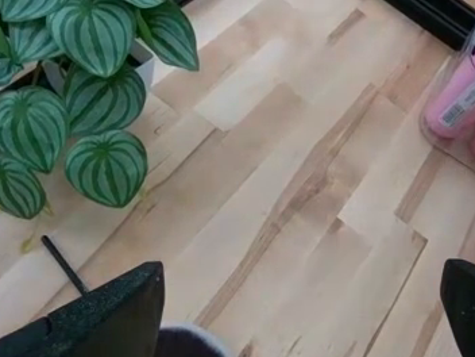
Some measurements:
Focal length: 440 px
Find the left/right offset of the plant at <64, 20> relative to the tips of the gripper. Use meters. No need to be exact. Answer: left by 0.14
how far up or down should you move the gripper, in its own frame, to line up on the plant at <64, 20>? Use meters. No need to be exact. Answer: up by 0.07
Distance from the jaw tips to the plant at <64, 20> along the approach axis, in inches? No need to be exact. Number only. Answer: 8
